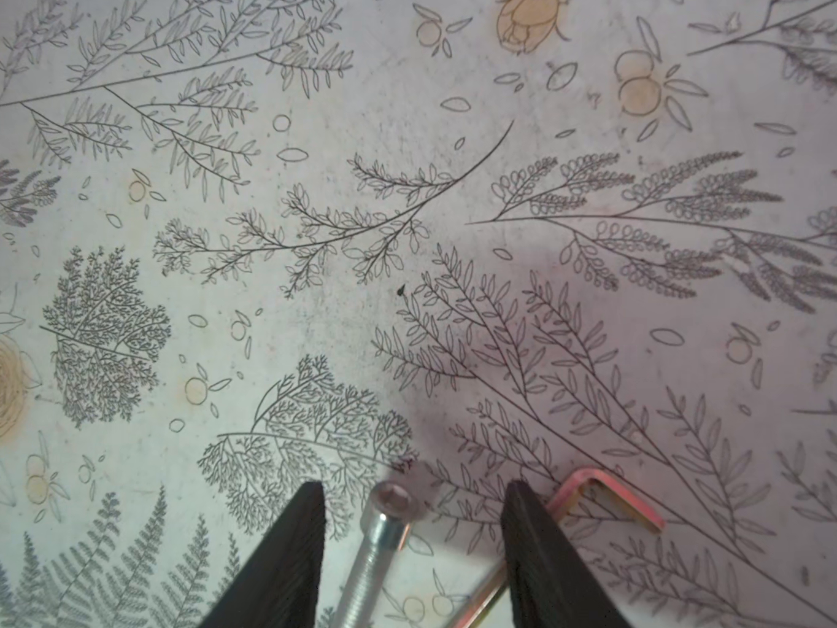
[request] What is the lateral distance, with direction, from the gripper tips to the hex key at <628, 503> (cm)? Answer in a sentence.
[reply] The left-right offset of the hex key at <628, 503> with respect to the end effector is 5.6 cm to the right.
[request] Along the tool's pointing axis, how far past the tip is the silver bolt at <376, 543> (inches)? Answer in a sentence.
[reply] The along-axis distance from the fingertips to the silver bolt at <376, 543> works out to 0.3 in.
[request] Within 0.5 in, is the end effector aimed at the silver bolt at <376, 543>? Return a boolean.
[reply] False
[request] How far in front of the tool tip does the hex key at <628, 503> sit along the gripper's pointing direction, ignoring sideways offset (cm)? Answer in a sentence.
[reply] Along the gripper's pointing direction, the hex key at <628, 503> lies ahead of the fingertips by 0.8 cm.
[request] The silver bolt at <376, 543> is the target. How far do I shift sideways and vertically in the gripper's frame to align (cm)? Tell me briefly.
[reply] You'd move 1.0 cm to the left and 2.6 cm down.
